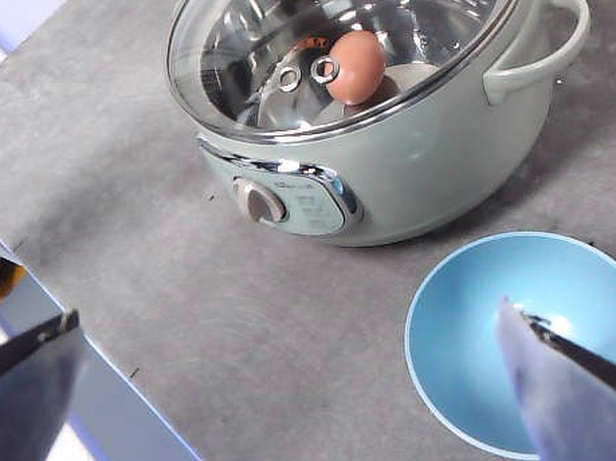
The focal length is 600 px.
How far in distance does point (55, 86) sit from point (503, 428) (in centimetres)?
63.8

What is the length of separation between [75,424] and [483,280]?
12.67 inches

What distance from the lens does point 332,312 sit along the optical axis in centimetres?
42.1

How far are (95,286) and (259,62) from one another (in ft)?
0.773

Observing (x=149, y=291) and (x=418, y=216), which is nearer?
(x=418, y=216)

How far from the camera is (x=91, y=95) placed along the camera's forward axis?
2.245ft

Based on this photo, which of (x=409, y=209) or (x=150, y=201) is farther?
(x=150, y=201)

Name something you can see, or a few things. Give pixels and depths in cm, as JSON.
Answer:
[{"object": "egg", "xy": [357, 67], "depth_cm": 41.2}]

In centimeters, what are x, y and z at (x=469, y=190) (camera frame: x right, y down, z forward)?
(10.0, -2.5, 37.8)

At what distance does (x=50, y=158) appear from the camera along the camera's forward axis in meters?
0.647

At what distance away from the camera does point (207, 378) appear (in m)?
0.429

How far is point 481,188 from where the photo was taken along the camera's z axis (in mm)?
383

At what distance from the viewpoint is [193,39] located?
1.433 feet

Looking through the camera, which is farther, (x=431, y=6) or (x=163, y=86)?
(x=163, y=86)

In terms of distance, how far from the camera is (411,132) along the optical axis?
327mm

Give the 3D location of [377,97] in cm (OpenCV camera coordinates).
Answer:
(5.1, -9.7, 43.7)

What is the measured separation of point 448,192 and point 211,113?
0.157 metres

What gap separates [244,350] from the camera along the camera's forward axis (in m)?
0.430
